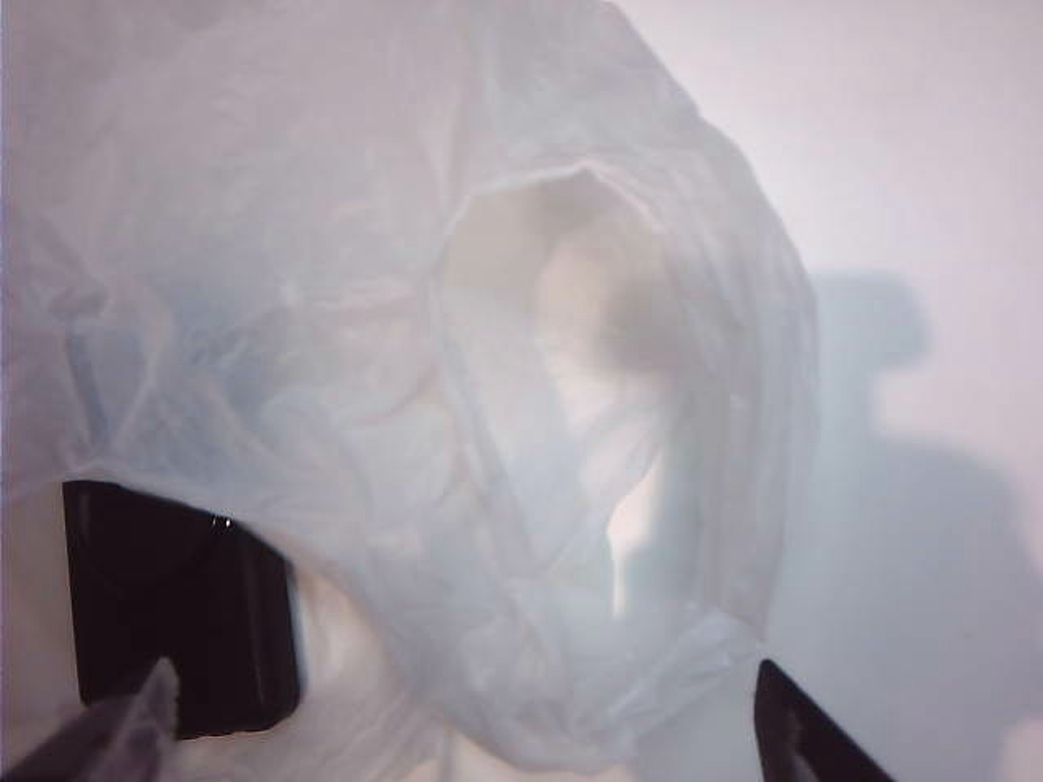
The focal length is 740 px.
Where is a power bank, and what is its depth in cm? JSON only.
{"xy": [176, 611], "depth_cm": 22.1}
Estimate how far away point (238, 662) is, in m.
0.214
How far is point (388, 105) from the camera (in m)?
0.246
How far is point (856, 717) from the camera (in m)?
0.191
